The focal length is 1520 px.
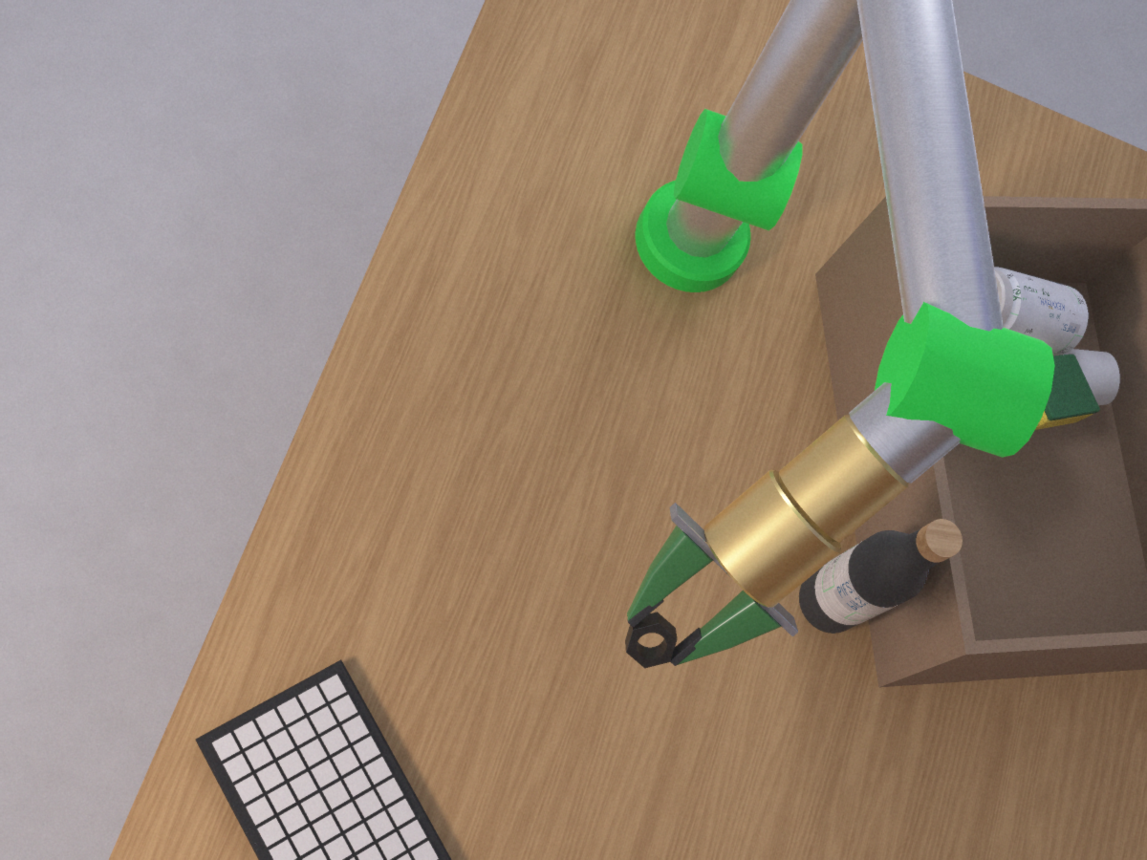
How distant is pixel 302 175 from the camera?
2064 millimetres

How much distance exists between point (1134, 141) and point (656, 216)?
129.9 cm

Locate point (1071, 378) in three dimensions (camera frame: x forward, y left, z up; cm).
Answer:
(136.8, -44.9, 4.6)

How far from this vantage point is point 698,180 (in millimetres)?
1276

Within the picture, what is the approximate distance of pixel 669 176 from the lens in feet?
4.82

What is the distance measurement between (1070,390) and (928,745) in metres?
0.34

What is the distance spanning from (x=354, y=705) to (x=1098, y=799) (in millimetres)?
673

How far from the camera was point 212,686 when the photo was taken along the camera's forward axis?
1.23 m

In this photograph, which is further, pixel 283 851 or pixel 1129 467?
pixel 1129 467

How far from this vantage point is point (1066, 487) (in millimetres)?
1453

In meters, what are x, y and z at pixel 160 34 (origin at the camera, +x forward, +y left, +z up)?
(2.083, 0.567, 0.543)

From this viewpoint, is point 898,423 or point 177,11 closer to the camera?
point 898,423

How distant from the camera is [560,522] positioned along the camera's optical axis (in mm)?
1334

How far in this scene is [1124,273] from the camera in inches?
57.78

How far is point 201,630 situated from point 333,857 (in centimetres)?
71.5

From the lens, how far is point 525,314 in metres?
1.39

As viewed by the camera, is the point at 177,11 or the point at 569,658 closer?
the point at 569,658
